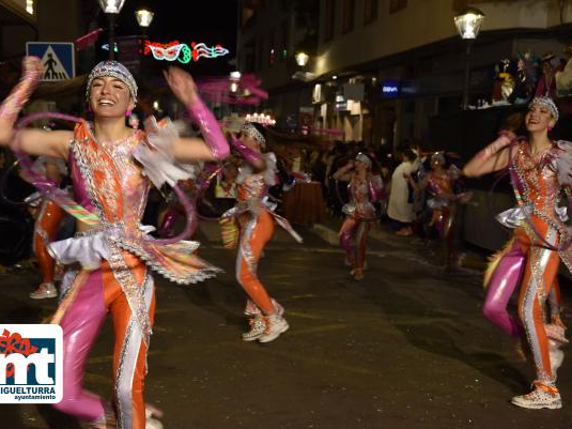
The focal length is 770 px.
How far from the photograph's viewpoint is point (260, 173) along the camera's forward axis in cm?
691

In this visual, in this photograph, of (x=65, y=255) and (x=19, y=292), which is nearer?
(x=65, y=255)

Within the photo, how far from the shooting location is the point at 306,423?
462cm

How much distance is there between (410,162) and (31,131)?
12001mm

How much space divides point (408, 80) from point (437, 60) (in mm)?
1685

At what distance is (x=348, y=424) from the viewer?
182 inches

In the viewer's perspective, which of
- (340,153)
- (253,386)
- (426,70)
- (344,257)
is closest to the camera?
(253,386)

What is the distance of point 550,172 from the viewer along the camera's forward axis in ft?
17.2

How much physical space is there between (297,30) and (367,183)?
93.5 ft

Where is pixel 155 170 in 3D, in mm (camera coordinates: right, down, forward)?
(-609, -205, 3601)

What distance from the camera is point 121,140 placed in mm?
3641

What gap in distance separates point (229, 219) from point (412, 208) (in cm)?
832

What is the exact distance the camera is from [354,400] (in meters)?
5.04

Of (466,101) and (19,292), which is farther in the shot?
(466,101)

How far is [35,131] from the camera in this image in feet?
12.0

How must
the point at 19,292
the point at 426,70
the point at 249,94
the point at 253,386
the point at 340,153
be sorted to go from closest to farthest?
the point at 253,386 → the point at 249,94 → the point at 19,292 → the point at 340,153 → the point at 426,70

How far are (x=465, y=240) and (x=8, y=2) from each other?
32.0 feet

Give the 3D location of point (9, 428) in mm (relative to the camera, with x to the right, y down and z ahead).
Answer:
(-1573, 1215, 4379)

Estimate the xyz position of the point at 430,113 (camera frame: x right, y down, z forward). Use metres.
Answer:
(3.98, -2.77, 21.32)

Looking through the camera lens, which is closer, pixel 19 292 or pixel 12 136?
pixel 12 136

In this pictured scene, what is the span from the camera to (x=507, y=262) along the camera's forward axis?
5.27 meters

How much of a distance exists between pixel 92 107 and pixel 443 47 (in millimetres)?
16861

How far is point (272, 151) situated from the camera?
25.3ft
